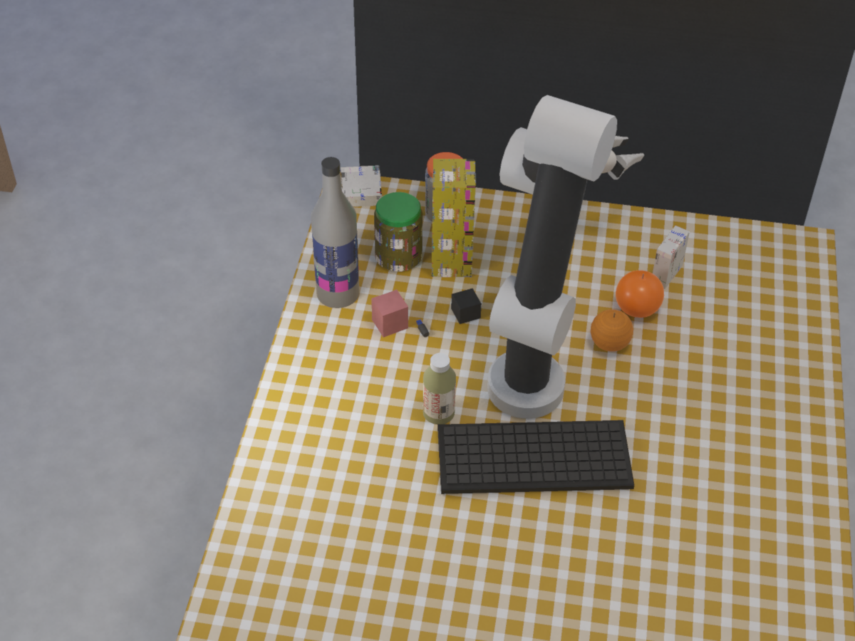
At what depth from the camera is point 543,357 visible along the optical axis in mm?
2171

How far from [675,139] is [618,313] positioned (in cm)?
69.0

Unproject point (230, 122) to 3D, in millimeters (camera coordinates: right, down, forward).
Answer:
(-539, -543, 3762)

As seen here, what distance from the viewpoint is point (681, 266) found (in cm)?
247.2

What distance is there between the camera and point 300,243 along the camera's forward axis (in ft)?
11.292

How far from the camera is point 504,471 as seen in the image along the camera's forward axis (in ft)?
7.034

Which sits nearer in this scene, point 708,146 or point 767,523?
point 767,523

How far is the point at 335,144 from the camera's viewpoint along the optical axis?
370.1cm

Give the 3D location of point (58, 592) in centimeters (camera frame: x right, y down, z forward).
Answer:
(-74.0, 54.7, 275.8)

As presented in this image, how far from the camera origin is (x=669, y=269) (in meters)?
2.404

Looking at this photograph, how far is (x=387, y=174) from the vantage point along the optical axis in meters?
3.066

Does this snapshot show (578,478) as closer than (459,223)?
Yes

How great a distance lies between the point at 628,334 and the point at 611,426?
0.592ft

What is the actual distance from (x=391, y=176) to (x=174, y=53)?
1.200 m

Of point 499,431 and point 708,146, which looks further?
point 708,146

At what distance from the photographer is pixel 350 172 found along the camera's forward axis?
2603 millimetres

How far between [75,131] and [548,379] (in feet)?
6.494
